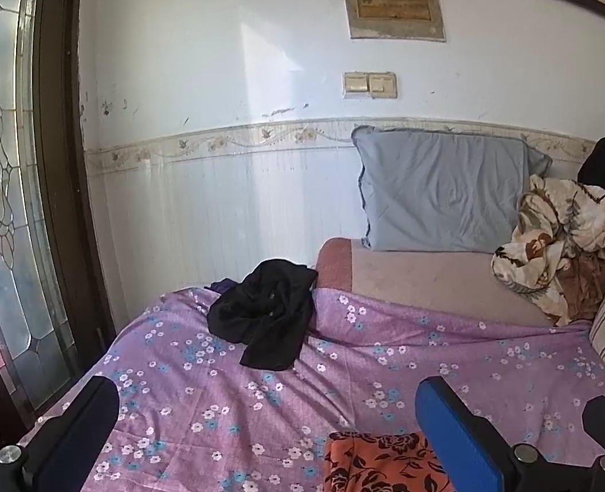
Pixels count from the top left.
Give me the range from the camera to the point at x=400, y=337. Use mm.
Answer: It's 863 mm away.
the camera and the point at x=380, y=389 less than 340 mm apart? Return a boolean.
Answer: false
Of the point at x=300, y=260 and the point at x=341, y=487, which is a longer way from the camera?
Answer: The point at x=300, y=260 is the more distant one.
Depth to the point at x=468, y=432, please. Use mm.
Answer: Roughly 78 mm.
